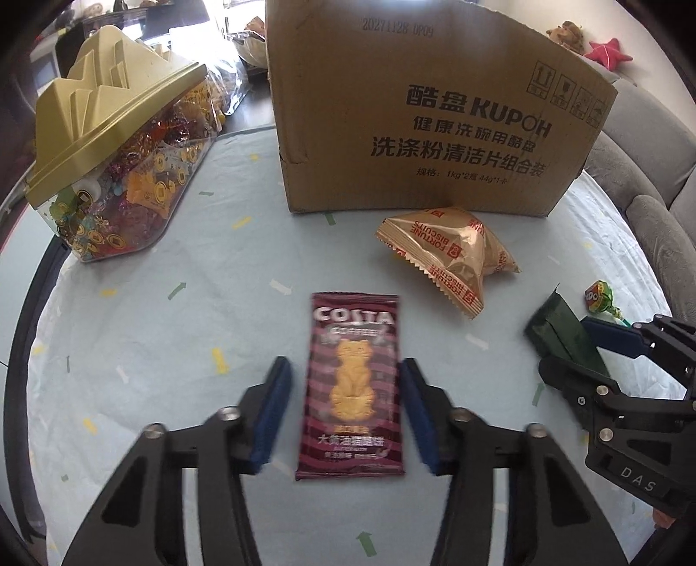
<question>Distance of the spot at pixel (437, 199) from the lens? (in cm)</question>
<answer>17.1 cm.</answer>
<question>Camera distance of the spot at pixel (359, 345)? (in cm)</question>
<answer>12.4 cm.</answer>
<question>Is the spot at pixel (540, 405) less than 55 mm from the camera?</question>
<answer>No.</answer>
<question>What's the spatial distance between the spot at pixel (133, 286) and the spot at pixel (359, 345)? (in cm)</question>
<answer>15.9 cm.</answer>
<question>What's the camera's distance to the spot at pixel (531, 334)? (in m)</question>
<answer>0.128 m.</answer>
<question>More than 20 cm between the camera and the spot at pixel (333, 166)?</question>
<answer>No.</answer>
